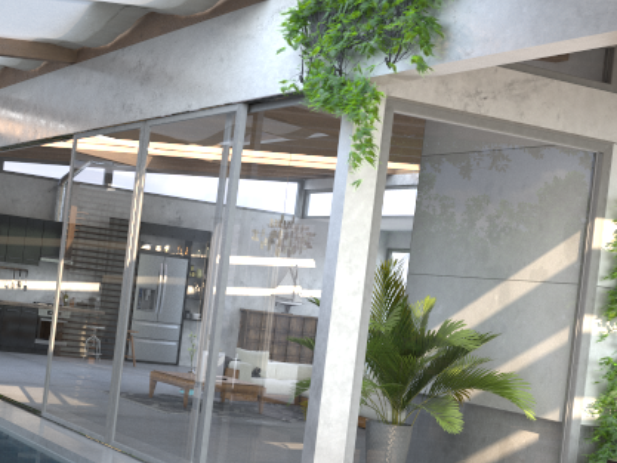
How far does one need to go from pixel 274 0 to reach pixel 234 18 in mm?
627

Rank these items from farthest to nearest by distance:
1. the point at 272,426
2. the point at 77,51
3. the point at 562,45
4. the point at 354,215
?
1. the point at 77,51
2. the point at 272,426
3. the point at 354,215
4. the point at 562,45

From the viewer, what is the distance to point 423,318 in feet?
27.1

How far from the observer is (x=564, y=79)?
8732 mm

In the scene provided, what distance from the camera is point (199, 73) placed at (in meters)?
10.1

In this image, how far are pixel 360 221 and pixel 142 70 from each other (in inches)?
151

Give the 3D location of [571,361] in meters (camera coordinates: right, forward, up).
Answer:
(1.76, 8.84, -0.87)

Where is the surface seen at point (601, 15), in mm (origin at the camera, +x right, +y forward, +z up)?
(1330, 6100, 979)

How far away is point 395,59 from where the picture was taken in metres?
7.40

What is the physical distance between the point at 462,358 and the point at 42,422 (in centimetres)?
503

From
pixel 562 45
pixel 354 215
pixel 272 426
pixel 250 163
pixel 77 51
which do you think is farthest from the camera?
pixel 77 51

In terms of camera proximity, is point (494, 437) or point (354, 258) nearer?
point (354, 258)

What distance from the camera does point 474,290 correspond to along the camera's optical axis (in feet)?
27.7

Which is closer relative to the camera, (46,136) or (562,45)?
(562,45)

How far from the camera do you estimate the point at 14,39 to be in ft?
41.1

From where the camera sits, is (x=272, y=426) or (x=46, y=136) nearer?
(x=272, y=426)

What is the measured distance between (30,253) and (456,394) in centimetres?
1492

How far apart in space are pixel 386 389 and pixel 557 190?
1.81 m

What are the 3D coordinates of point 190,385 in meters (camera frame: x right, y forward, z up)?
(-0.87, 9.53, -1.13)

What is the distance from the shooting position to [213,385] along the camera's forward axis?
9.26 meters

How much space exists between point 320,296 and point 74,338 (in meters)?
4.30

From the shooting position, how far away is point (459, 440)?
8402mm

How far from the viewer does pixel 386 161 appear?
26.5 ft
